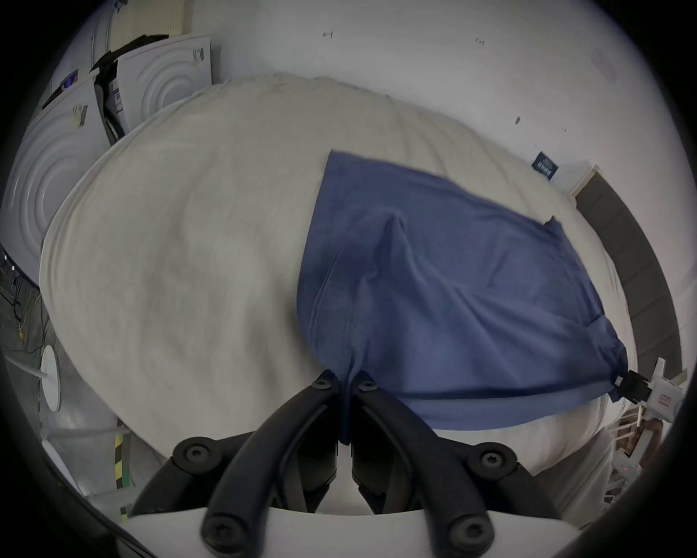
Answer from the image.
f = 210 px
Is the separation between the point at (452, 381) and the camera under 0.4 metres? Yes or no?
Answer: Yes
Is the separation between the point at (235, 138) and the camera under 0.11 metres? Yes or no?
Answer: No
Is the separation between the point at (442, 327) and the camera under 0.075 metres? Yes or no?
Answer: No
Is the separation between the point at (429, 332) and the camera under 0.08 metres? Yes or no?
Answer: No
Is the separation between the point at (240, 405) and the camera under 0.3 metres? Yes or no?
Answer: Yes
